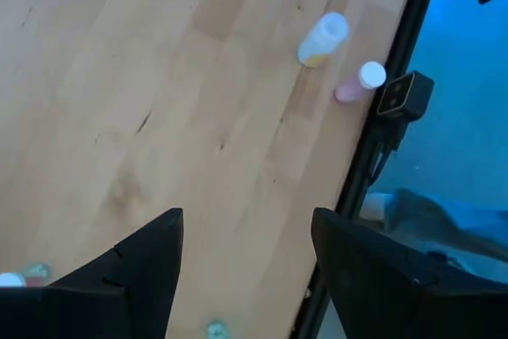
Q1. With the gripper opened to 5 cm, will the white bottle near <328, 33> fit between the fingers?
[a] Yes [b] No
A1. [a] Yes

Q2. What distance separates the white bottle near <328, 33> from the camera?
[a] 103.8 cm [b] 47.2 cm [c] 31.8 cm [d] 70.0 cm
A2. [c] 31.8 cm

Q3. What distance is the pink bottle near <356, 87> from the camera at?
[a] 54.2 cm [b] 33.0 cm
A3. [b] 33.0 cm

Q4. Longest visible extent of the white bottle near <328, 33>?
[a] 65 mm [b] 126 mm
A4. [a] 65 mm

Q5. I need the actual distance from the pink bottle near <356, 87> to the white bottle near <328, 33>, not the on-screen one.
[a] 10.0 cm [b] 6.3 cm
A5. [b] 6.3 cm

